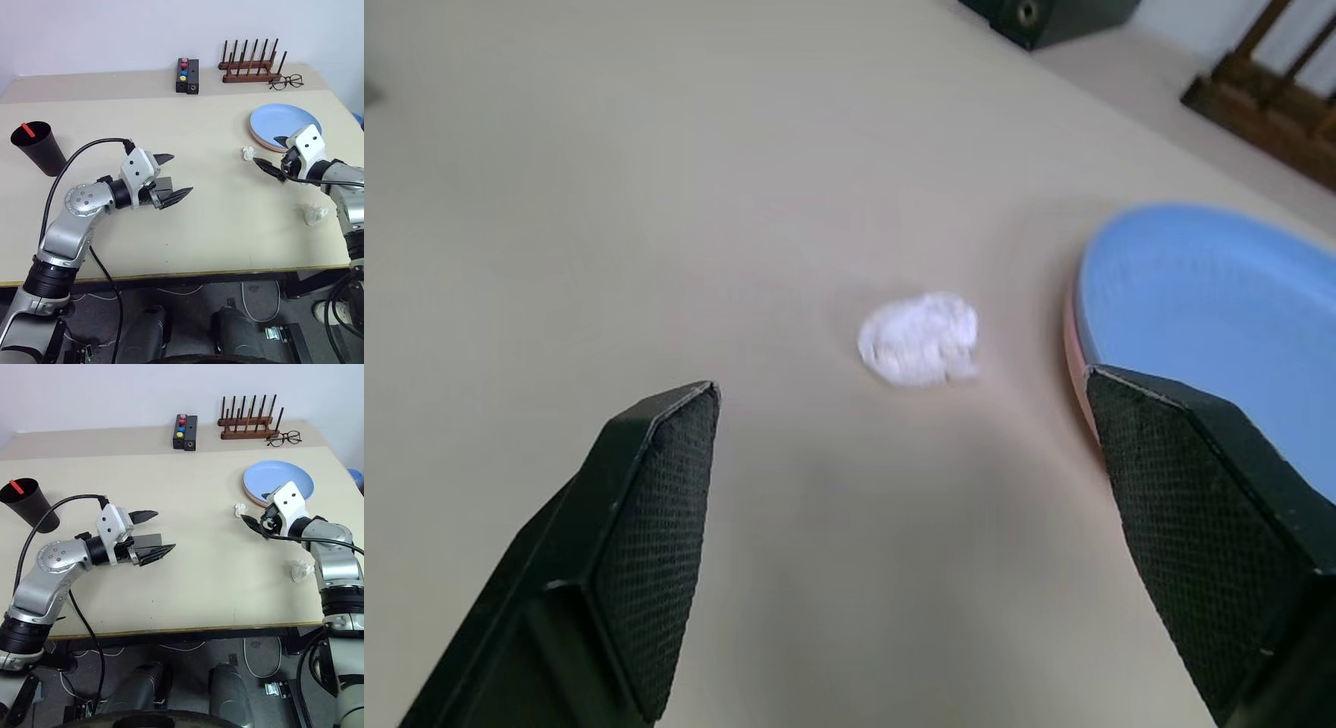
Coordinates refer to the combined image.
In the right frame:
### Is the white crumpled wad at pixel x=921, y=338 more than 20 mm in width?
yep

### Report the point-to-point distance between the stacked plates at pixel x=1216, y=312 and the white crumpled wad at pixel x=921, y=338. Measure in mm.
155 mm

